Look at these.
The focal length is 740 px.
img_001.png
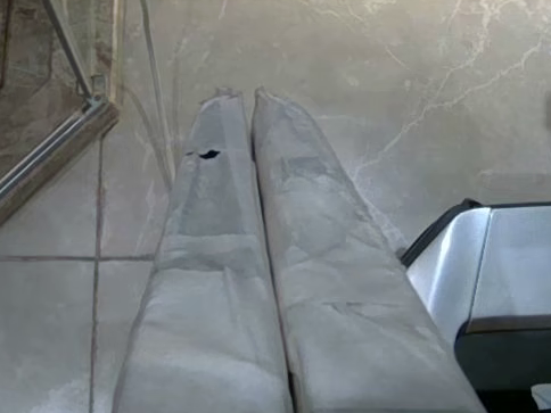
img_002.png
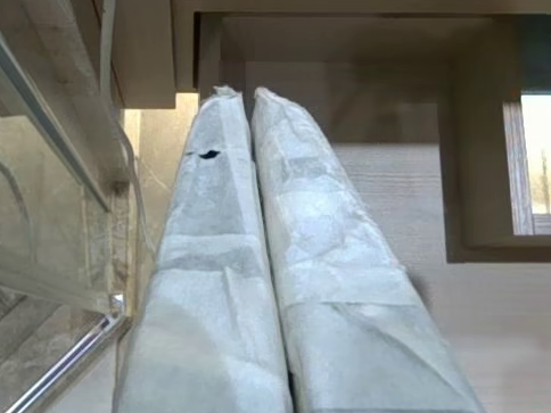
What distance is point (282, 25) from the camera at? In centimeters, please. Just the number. 63.7
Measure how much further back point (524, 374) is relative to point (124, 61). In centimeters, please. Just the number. 11.7
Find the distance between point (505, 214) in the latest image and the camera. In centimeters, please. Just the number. 63.2
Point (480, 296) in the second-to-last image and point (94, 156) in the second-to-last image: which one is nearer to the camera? point (480, 296) in the second-to-last image
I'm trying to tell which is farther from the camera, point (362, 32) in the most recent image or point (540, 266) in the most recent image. point (540, 266) in the most recent image
